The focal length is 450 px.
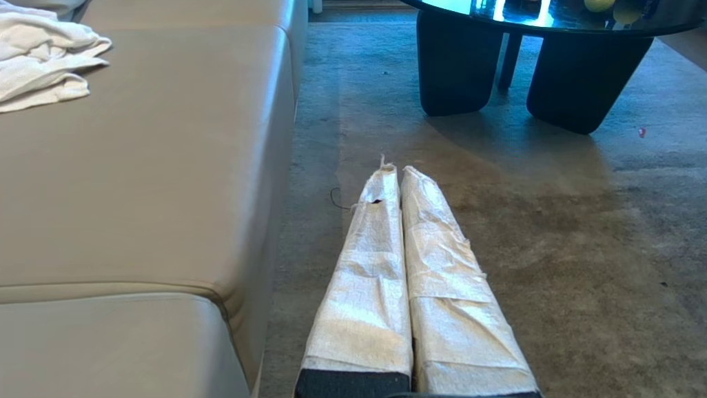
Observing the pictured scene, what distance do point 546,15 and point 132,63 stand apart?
2.933ft

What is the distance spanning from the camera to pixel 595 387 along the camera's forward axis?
2.625ft

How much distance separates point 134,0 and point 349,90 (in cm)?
76.2

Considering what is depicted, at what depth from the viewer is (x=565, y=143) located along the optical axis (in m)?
1.40

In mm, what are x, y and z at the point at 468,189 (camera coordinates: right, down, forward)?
(317, -27, 1225)

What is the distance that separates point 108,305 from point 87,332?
0.102ft

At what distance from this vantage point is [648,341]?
86.9 centimetres

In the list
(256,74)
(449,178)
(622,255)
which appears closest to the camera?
(256,74)

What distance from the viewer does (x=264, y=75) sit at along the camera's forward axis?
0.81 meters

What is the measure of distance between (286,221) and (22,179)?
623 millimetres

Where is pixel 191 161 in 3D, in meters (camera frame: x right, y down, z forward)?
(-0.215, -0.050, 0.593)

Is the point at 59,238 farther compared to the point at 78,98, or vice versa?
the point at 78,98

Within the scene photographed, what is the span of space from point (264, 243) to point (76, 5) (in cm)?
90.3

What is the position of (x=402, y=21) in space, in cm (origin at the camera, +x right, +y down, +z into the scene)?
(24.4, -88.1, 220.5)

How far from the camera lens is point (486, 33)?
132.8 centimetres

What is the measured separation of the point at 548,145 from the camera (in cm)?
138.7

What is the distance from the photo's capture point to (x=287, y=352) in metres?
0.86

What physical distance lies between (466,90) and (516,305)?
792 mm

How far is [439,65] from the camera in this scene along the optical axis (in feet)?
4.51

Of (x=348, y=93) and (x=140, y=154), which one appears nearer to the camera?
(x=140, y=154)

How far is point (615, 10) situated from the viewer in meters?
1.06

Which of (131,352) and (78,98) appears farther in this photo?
(78,98)

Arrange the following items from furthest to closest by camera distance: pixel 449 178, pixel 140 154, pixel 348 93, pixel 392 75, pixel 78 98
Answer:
pixel 392 75
pixel 348 93
pixel 449 178
pixel 78 98
pixel 140 154
